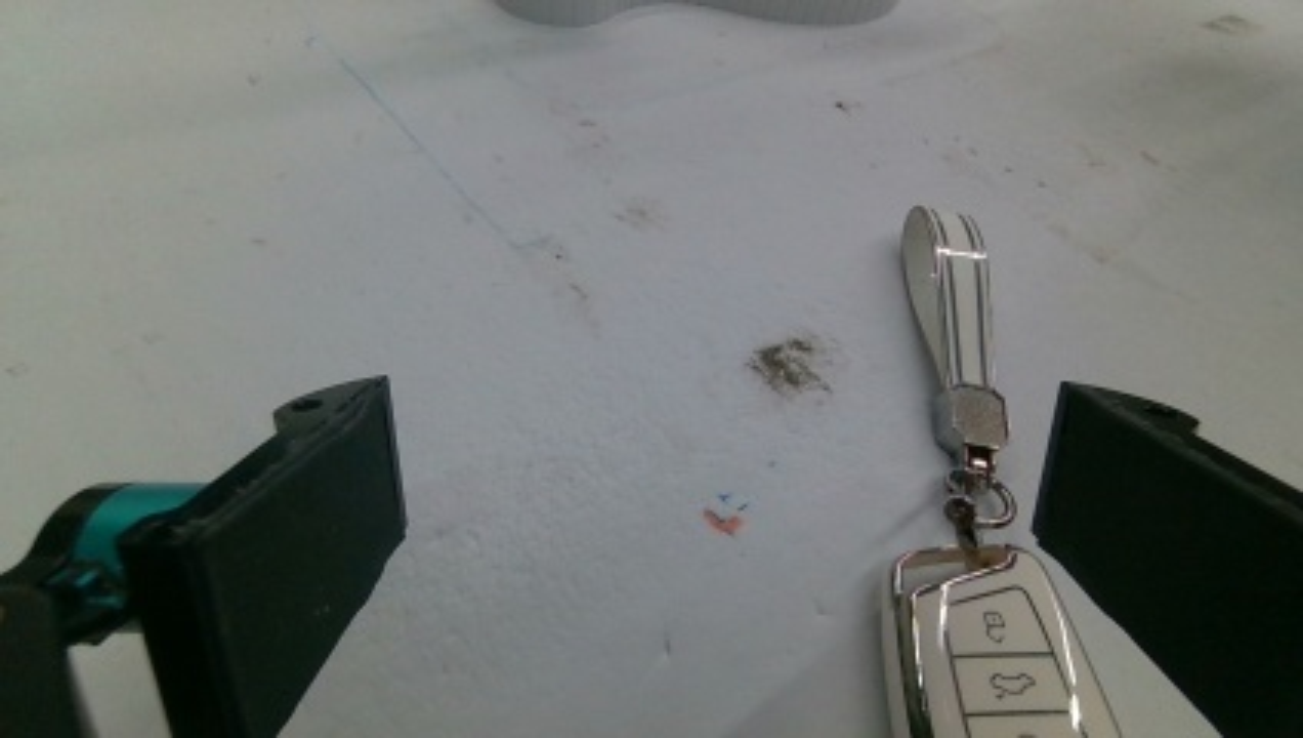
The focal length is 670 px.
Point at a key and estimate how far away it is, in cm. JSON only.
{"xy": [988, 668], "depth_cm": 12.8}
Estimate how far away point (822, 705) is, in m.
0.134
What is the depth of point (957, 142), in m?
0.286
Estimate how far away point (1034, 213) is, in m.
0.259
